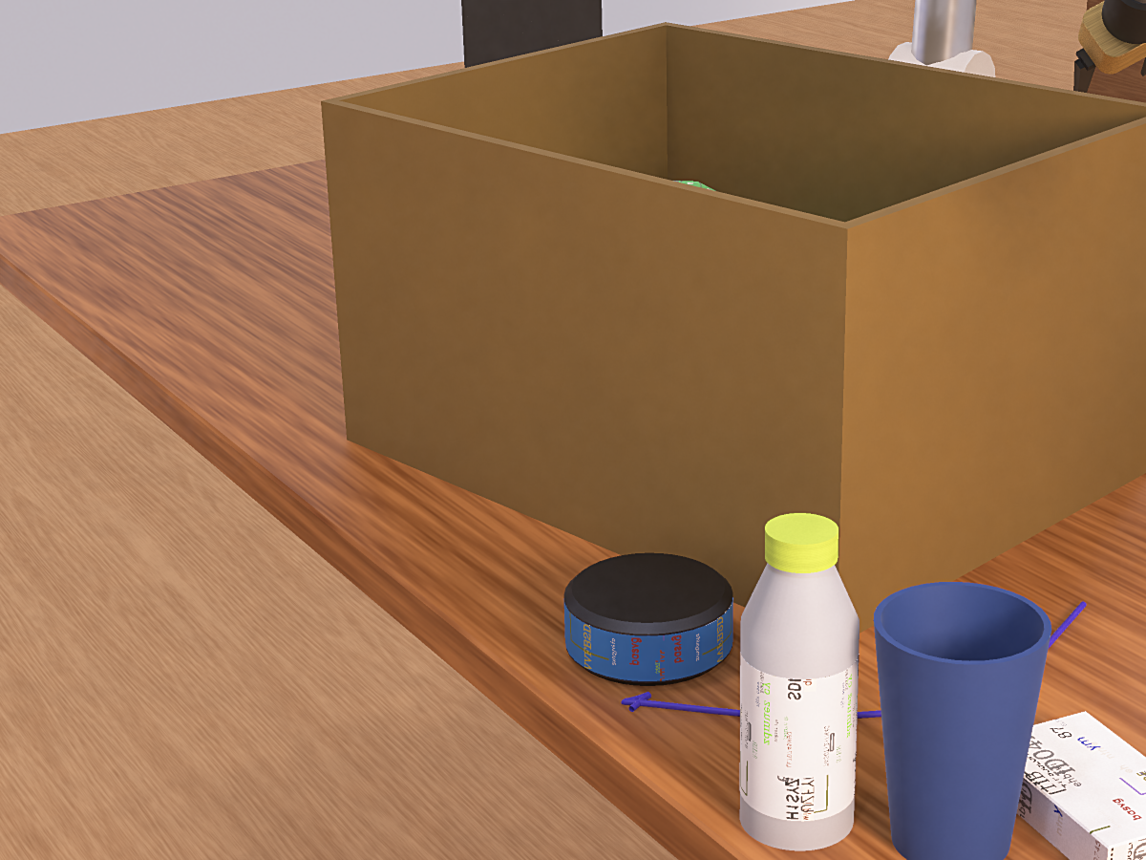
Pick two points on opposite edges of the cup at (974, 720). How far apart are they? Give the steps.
Physical span ≈ 6.1 cm
Edges: (881, 720), (1033, 720)
Span in pixels = 1033 − 881 = 152 px
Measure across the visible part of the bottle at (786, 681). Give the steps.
Physical span ≈ 4.9 cm
Edges: (740, 681), (858, 681)
Span in pixels = 858 − 740 = 118 px
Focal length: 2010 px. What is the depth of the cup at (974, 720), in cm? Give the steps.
Distance from the camera = focal length × physical span ÷ span in pixels = 2010 × 6.1 ÷ 152 = 80.7 cm
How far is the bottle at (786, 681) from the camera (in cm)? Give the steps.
Distance from the camera = focal length × physical span ÷ span in pixels = 2010 × 4.9 ÷ 118 = 83.5 cm
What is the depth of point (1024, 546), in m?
1.120
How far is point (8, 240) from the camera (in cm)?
171.6
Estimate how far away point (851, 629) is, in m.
0.829
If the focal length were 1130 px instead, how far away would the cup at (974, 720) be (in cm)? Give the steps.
Distance from the camera = focal length × physical span ÷ span in pixels = 1130 × 6.1 ÷ 152 = 45.3 cm
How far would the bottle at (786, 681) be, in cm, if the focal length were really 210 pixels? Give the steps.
Distance from the camera = focal length × physical span ÷ span in pixels = 210 × 4.9 ÷ 118 = 8.7 cm
